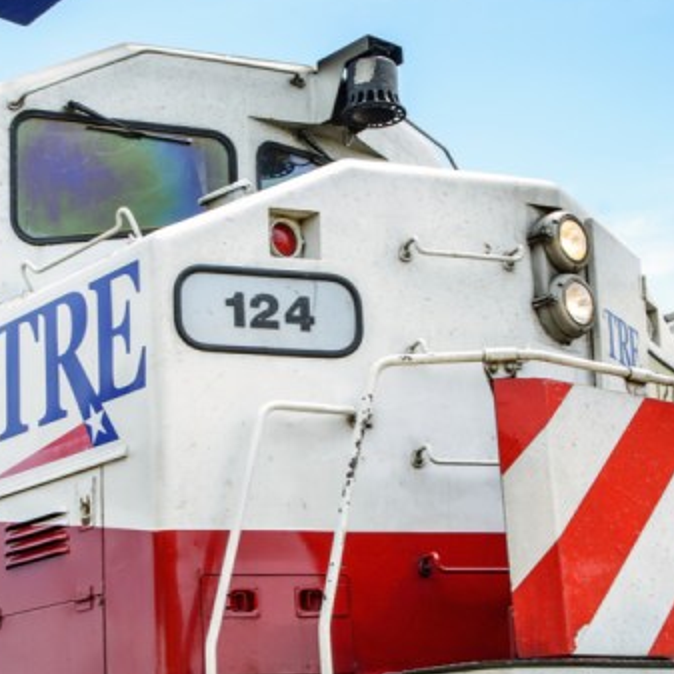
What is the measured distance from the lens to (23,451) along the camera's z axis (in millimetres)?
4874

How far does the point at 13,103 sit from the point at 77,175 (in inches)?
12.4

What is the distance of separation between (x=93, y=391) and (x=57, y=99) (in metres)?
1.18

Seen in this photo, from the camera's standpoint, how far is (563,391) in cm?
429

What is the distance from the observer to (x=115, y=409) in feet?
14.8

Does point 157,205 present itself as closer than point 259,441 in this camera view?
No

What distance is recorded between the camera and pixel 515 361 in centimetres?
422

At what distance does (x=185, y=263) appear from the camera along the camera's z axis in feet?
14.8

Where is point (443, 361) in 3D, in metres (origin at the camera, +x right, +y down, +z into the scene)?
(0.29, 0.07, 4.24)

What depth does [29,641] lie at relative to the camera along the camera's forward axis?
15.5 feet

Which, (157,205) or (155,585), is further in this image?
(157,205)

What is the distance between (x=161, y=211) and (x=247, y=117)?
1.77 feet

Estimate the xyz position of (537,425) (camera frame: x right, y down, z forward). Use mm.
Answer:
(538, 240, 4221)

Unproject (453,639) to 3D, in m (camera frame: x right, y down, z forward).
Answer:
(0.35, 0.92, 4.67)

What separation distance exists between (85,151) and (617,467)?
84.2 inches

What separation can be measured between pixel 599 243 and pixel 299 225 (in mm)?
1127

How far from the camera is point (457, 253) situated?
4921 mm

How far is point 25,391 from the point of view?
4904 millimetres

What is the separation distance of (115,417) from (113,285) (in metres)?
0.40

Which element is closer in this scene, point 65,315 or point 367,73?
point 65,315

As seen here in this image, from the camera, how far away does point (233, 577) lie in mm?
4356
